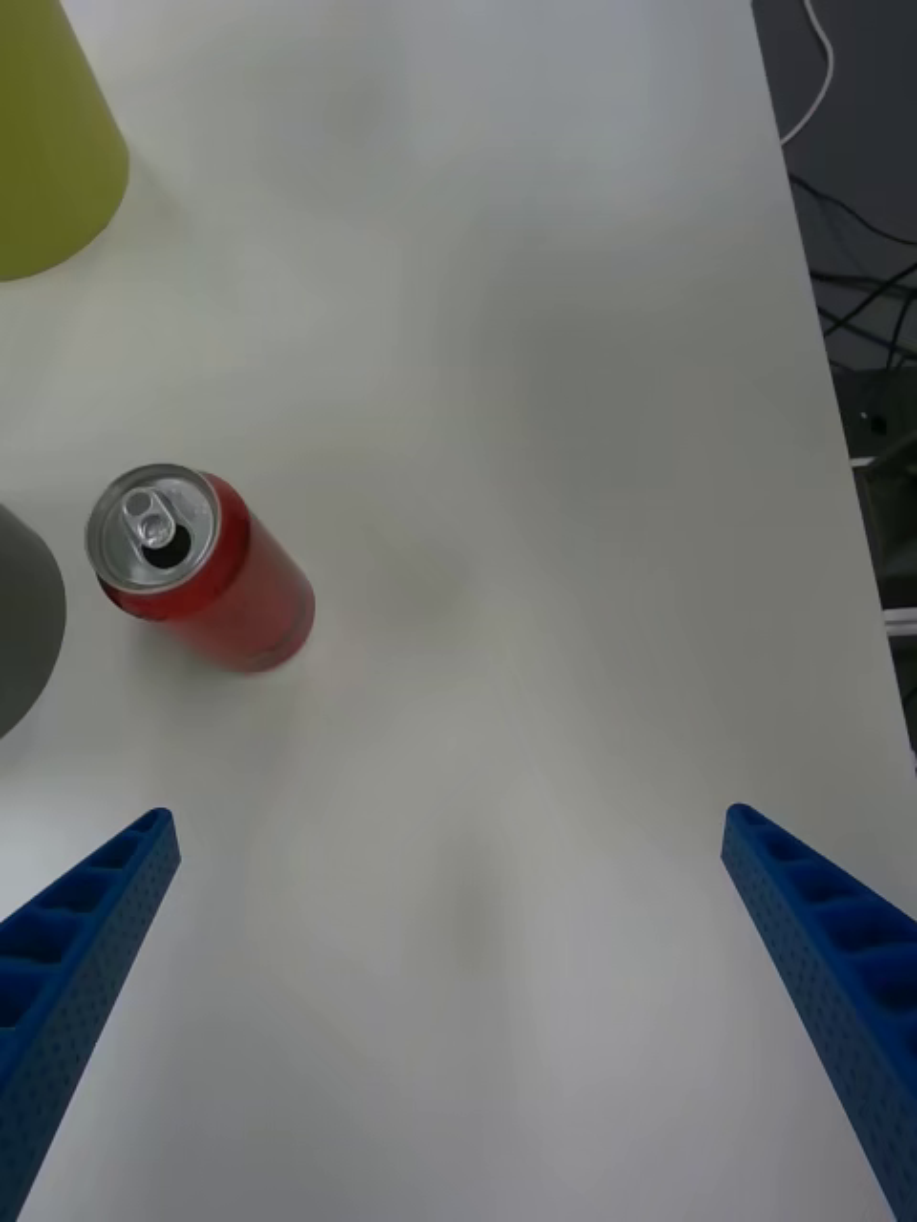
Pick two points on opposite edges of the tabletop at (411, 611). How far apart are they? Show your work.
Physical size ~ 44.0 cm
Endpoints: (69, 611), (879, 611)
Apparent size = 879 - 69 = 810 px
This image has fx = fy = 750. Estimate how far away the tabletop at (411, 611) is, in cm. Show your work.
Distance = focal length * physical size / apparent size = 750 * 44.0 / 810 = 40.7 cm
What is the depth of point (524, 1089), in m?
0.339
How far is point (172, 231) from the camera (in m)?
0.493
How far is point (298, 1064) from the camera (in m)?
0.348
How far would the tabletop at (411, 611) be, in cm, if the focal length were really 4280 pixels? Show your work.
Distance = focal length * physical size / apparent size = 4280 * 44.0 / 810 = 232.5 cm
